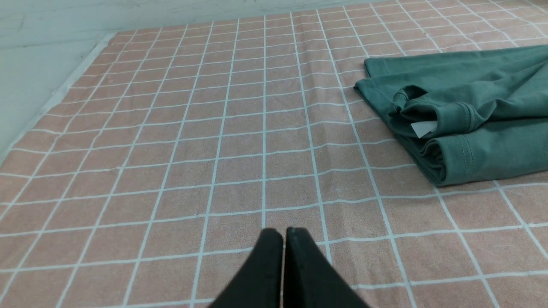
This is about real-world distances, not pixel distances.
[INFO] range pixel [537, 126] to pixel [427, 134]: 8 cm.
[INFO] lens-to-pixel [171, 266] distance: 28 cm.
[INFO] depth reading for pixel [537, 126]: 30 cm.
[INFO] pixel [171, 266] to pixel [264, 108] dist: 22 cm.
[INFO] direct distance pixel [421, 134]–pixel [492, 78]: 16 cm.
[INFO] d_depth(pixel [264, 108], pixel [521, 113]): 15 cm.
